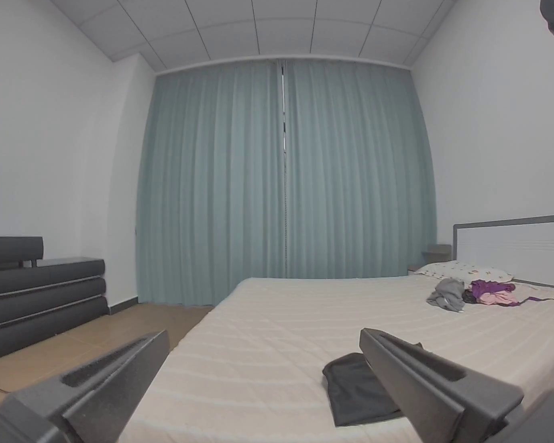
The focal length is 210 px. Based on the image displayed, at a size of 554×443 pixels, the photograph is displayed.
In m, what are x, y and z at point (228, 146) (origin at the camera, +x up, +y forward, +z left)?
(0.796, 2.093, 0.505)

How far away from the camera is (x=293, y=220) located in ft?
6.607

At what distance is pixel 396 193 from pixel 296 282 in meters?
1.414

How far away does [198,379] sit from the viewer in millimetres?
382

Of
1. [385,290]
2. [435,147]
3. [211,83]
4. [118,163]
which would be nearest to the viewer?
[385,290]

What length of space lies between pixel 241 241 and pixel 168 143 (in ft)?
4.644

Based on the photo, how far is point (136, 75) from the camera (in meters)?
1.823

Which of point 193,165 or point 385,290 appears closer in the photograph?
point 385,290

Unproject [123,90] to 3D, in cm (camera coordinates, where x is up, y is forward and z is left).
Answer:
(147.9, 172.7, 166.4)

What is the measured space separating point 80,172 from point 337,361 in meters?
2.619

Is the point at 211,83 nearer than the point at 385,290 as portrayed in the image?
No

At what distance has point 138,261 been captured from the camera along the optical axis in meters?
2.014

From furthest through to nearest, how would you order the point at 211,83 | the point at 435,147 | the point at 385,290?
the point at 211,83, the point at 435,147, the point at 385,290

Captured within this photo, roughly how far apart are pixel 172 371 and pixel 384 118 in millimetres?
2721

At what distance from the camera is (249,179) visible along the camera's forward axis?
205.2cm

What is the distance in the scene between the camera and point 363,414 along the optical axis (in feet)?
0.905

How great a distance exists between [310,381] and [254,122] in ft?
7.360

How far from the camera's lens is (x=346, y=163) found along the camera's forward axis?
205.0 cm

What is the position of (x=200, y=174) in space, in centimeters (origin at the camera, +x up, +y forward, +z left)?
(50.1, 207.7, 79.2)

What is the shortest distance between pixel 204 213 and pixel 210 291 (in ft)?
2.645

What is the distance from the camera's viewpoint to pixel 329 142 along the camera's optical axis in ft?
6.796

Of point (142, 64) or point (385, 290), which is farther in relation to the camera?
point (142, 64)

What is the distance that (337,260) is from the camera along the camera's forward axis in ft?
6.497
